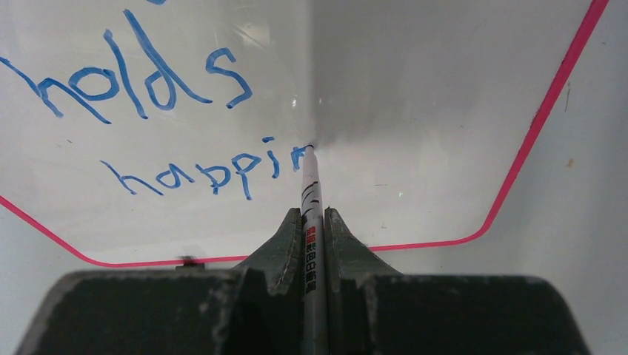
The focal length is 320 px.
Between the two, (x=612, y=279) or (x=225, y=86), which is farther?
(x=612, y=279)

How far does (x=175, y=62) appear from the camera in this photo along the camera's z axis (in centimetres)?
14.7

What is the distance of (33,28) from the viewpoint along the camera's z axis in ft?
0.444

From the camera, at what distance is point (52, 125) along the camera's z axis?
0.174 m

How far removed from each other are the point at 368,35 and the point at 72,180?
0.204m

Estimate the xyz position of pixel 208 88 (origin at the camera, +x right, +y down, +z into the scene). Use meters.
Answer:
(-0.054, -0.045, 0.158)

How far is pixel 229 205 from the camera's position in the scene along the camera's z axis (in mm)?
229

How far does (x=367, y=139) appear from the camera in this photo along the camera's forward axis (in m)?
0.184

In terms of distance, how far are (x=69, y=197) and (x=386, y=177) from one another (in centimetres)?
21.9

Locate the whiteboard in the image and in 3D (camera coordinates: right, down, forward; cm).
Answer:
(422, 103), at (5.5, -3.9, 16.6)

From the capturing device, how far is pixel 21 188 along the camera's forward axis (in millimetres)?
213

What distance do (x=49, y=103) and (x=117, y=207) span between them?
9.0 cm

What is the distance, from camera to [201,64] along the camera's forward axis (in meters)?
0.148

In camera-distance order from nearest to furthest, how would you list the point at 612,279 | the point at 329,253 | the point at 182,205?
the point at 329,253, the point at 182,205, the point at 612,279

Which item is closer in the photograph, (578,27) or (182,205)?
(578,27)

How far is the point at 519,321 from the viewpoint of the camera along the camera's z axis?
3.1 cm

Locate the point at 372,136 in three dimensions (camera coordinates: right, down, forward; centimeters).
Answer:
(3.2, -2.4, 18.2)

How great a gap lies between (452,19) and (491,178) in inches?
4.58

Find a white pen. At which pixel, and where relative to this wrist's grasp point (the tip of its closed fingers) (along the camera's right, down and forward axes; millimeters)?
[310, 181], offset (-2, -16, 4)
